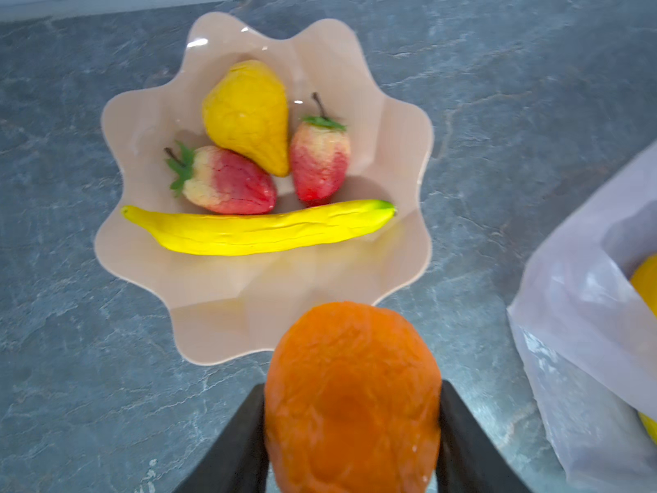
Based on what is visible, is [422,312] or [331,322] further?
[422,312]

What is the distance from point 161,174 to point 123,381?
0.186 metres

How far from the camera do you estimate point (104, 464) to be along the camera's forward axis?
27.3 cm

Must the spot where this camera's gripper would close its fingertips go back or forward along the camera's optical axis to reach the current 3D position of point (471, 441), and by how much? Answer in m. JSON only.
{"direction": "back", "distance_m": 0.028}

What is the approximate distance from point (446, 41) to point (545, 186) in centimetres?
17.2

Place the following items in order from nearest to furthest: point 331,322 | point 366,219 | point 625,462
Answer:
1. point 331,322
2. point 366,219
3. point 625,462

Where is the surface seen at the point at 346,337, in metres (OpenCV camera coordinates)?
(0.006, 0.025, 0.081)

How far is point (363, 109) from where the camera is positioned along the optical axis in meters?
0.228

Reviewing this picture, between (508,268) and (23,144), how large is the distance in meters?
0.483

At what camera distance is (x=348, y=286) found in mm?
236

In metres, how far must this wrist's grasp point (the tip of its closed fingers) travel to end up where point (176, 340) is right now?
0.161

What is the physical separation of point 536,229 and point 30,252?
0.492m

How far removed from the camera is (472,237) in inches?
10.57

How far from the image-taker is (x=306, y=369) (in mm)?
78

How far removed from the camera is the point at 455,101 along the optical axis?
10.74 inches

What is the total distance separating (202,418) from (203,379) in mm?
33

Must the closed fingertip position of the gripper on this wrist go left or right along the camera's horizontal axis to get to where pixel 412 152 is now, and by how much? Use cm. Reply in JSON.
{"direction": "right", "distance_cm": 6.2}

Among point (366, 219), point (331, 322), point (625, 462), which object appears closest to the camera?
point (331, 322)

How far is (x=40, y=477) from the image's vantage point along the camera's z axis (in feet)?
0.900

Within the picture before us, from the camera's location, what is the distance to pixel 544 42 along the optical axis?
27.2cm

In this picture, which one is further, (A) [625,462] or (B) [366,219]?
(A) [625,462]

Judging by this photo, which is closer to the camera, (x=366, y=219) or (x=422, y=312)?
(x=366, y=219)

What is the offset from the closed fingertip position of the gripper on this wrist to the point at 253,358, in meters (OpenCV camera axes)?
(-0.076, 0.050, 0.176)

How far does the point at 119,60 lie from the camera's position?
0.928 ft

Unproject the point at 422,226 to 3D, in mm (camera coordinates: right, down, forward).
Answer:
(73, -15, 211)

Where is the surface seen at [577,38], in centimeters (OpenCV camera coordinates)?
(26.1, -20.3, 27.1)

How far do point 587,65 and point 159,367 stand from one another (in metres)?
0.514
